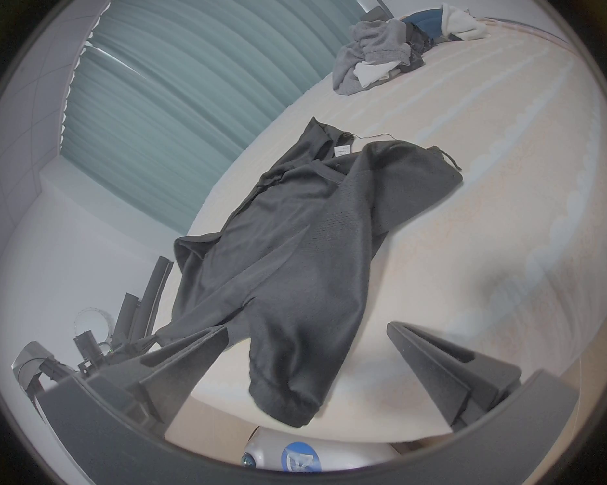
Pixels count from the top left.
Report the depth difference of point <370, 295> with respect to point <385, 351>.
Answer:
Approximately 0.9 inches.
which one is more distant point <428, 153> or point <294, 222>
Answer:
Point <294, 222>.
How far into the scene is point <358, 214>, counting from the camera?
Answer:
Approximately 4.0 inches.
Report the depth value at point <372, 236>.
Answer:
Approximately 4.4 inches.
What's the straight distance from point <385, 351> over to point <428, 153>?
Answer:
Approximately 5.4 inches.
What depth would a depth sensor at the camera report for point <216, 275>?
Answer:
Approximately 11.3 inches.
